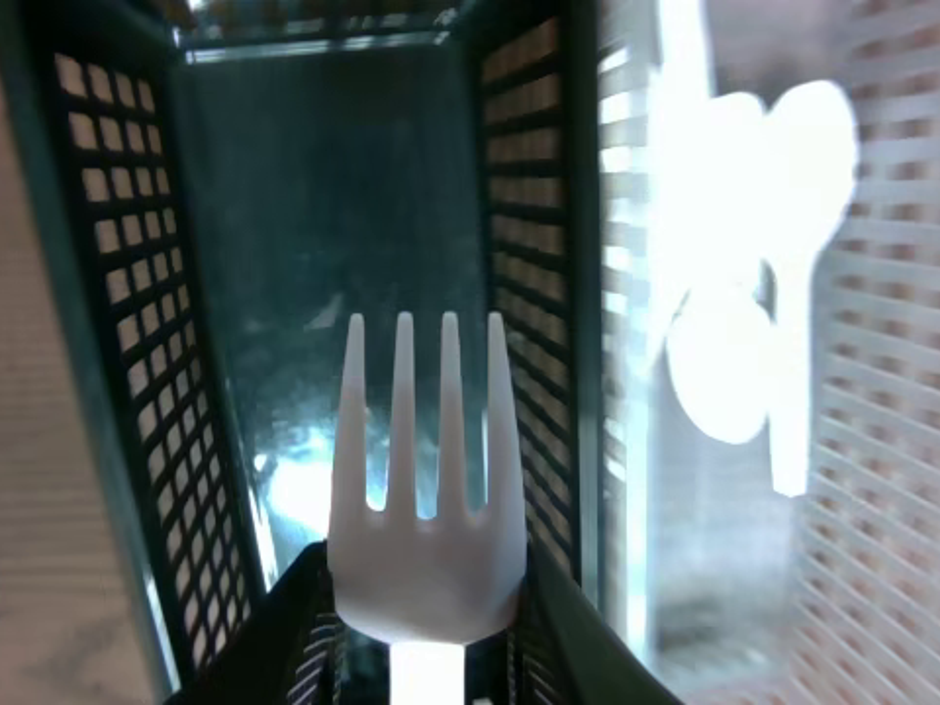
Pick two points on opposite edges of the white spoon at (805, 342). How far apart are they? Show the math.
Real size ≈ 17.1 cm
Endpoints: (800, 494), (814, 83)
Apparent size = √((814 - 800)² + (494 - 83)²) = 411 px
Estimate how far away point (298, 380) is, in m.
0.237
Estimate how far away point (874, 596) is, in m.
0.244
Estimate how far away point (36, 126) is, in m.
0.131
